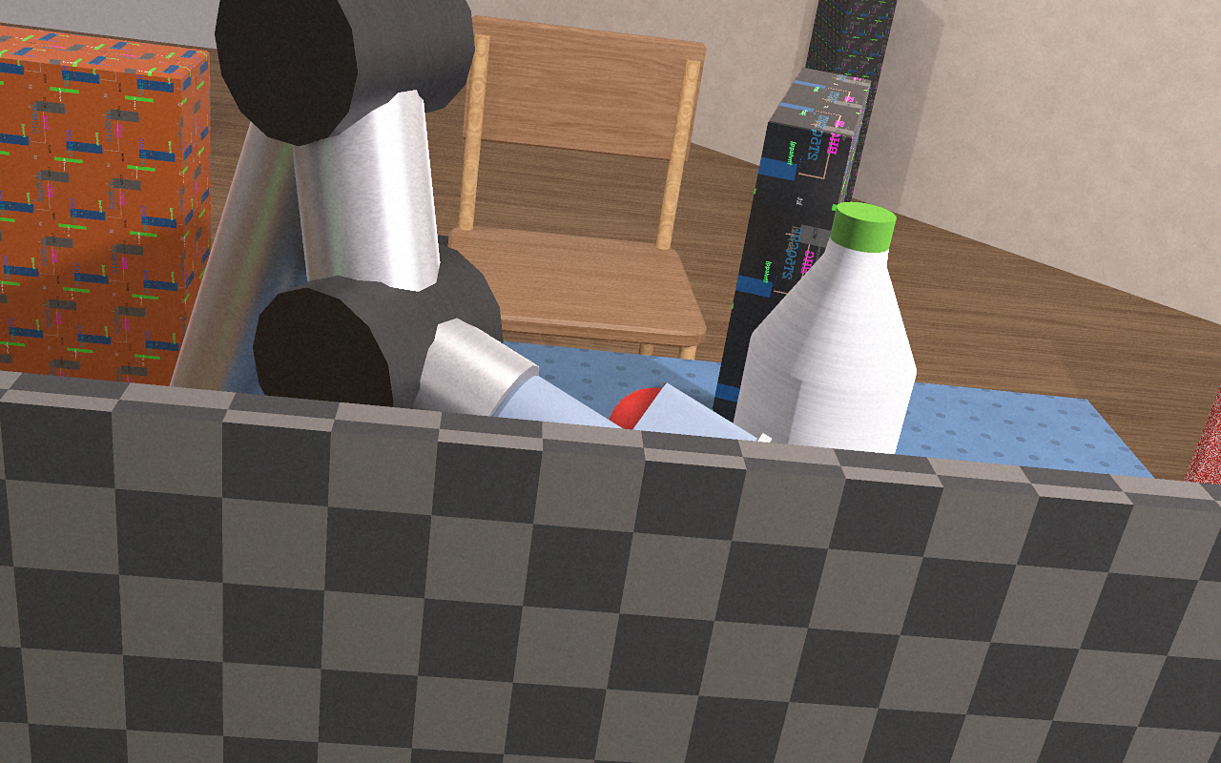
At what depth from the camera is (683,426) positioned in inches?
22.77

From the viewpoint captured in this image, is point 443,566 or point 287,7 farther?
point 287,7

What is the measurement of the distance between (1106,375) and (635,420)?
8.982ft

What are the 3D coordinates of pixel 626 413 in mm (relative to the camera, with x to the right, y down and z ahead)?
(12, 24, 938)

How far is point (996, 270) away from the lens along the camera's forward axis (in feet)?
13.12

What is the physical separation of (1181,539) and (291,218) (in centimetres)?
41.2

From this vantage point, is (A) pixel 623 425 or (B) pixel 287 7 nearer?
(B) pixel 287 7

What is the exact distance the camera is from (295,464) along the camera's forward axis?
39.5 centimetres

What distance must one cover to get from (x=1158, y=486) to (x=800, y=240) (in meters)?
0.39

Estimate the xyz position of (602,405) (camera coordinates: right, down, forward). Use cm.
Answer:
(-0.7, 2.1, 107.5)

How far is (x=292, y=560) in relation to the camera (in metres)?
0.41

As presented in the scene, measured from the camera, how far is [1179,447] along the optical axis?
2.99 m

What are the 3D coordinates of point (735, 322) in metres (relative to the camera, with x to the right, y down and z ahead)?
(0.084, -0.039, 0.828)

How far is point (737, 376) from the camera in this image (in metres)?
0.84

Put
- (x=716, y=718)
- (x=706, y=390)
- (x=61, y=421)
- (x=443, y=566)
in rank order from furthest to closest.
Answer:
(x=706, y=390), (x=716, y=718), (x=443, y=566), (x=61, y=421)

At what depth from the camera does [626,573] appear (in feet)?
1.38

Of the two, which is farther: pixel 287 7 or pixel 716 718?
pixel 287 7

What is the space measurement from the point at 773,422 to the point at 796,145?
8.53 inches

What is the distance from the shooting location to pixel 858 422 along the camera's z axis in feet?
2.05

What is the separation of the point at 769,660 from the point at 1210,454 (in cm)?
226.4

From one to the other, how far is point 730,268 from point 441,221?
2.859 ft

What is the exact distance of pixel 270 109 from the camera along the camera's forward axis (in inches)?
21.92

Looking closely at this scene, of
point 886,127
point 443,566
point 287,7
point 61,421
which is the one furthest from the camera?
point 886,127
